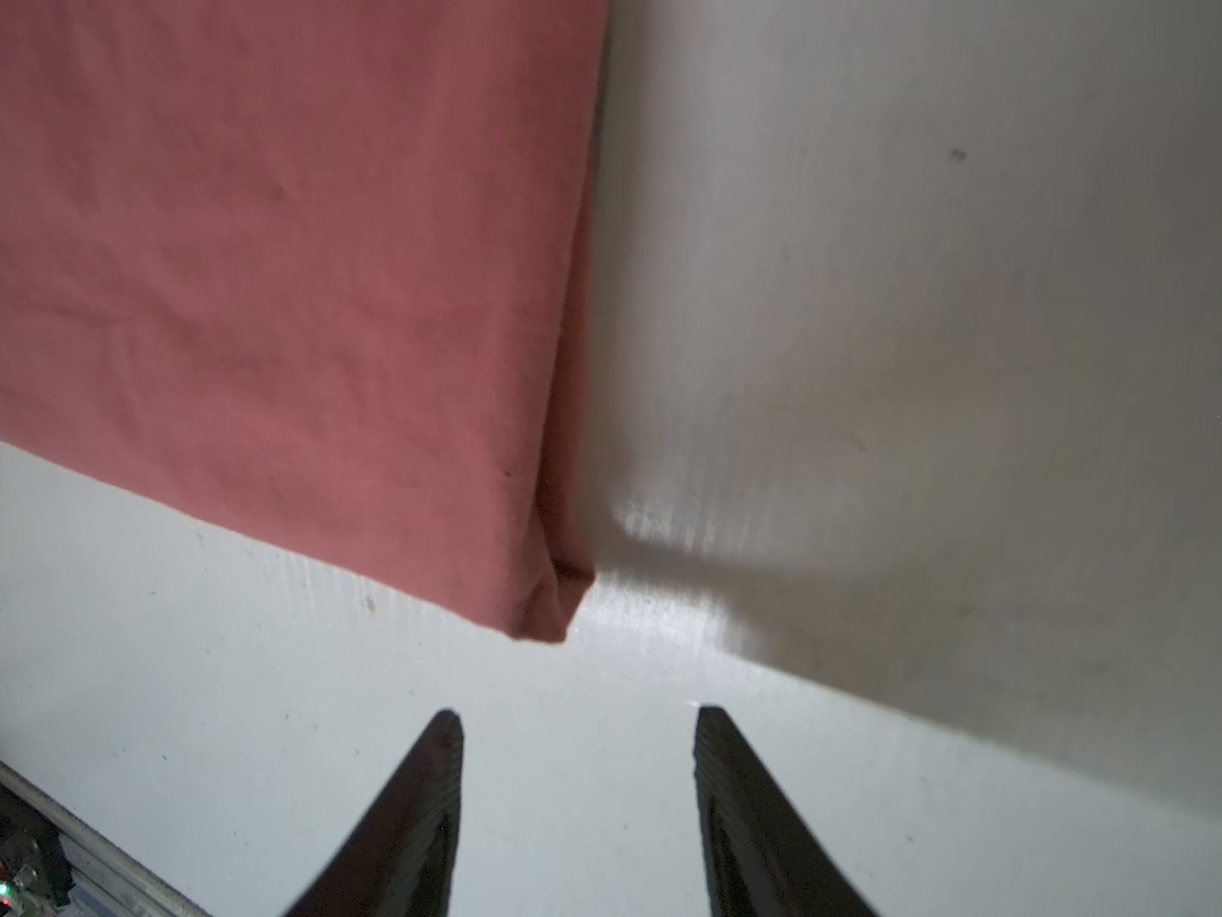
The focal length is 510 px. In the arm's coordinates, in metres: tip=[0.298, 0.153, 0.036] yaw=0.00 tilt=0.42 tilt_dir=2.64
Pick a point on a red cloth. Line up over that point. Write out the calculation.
Red cloth: at (211, 243)
Spot straight below the gripper: (612, 648)
Gap right in the image ≈ -0.089 m
Gap up in the image ≈ 0.084 m
Image right, in the arm's axes = (cos(yaw), sin(yaw)) = (cos(0.00), sin(0.00)) = (1.000, 0.000)
Image up, in the arm's axes = (-sin(yaw), cos(yaw)) = (0.000, 1.000)
Move = gap right × image right + gap up × image up = -0.089 × (1.000, 0.000) + 0.084 × (0.000, 1.000) = (-0.089, 0.084) m
Target = tip + move = (0.298, 0.153) + (-0.089, 0.084) = (0.209, 0.237) m
Length of the move = √((-0.089)² + 0.084²) = 0.122 m
Lined up to begin with (within 0.02 m)? 0.122 ≥ 0.02, so no
